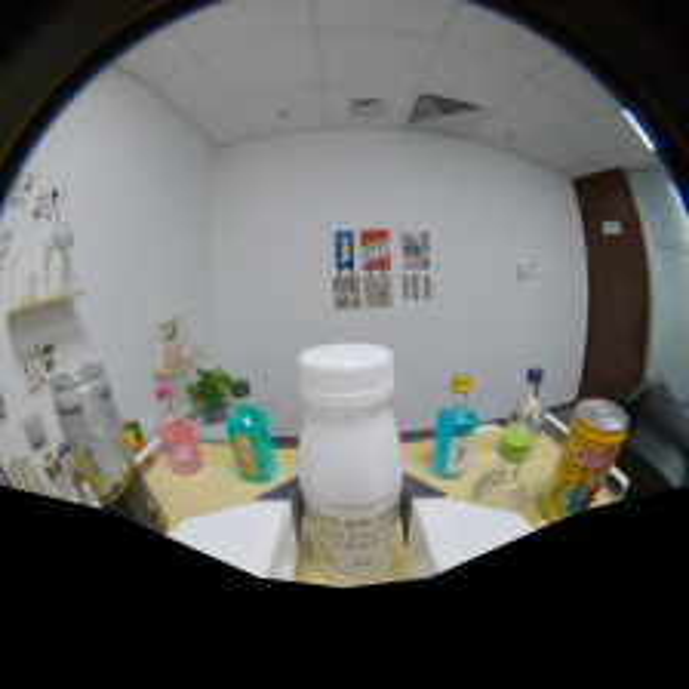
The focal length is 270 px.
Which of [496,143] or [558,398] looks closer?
[496,143]

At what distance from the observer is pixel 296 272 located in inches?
73.25

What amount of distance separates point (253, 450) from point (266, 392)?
1931mm

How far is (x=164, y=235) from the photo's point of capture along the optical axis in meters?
1.19

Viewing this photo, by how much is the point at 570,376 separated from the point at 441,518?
10.189ft

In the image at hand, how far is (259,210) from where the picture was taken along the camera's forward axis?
5.773 ft

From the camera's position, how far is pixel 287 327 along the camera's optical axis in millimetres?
1944

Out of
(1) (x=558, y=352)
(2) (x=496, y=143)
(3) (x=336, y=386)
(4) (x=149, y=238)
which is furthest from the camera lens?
(1) (x=558, y=352)

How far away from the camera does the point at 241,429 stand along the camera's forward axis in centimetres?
21.4

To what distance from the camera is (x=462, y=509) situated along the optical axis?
78 mm

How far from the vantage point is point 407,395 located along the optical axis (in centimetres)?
206.2

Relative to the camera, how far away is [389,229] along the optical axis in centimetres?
179.8

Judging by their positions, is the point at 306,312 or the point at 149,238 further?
the point at 306,312

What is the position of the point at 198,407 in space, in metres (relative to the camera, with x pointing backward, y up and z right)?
(-1.229, -0.319, -0.761)

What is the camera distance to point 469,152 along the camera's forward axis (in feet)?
5.35

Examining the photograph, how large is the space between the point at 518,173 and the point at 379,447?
273.4cm

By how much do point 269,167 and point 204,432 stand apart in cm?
190.2

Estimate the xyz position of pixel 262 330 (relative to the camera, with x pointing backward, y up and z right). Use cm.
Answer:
(-194.6, 11.7, -61.0)

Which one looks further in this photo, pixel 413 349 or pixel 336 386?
pixel 413 349

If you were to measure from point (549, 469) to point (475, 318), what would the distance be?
1.95 metres

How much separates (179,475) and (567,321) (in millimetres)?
2951

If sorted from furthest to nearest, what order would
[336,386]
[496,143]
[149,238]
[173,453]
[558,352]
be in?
1. [558,352]
2. [496,143]
3. [149,238]
4. [173,453]
5. [336,386]

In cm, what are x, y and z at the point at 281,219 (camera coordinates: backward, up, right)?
(-177.9, 92.7, -46.3)
